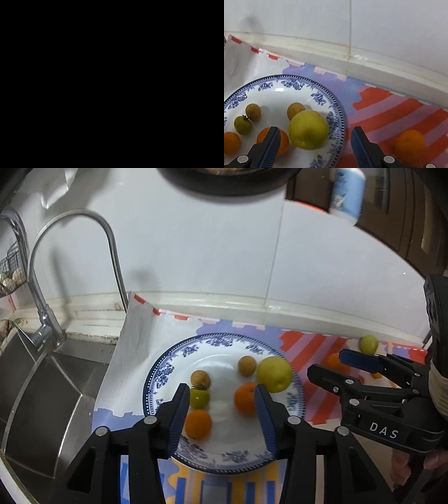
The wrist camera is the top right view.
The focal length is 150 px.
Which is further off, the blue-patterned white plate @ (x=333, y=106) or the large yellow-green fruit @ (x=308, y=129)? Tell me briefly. The blue-patterned white plate.
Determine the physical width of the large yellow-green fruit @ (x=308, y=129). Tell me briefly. Maybe 0.048 m.
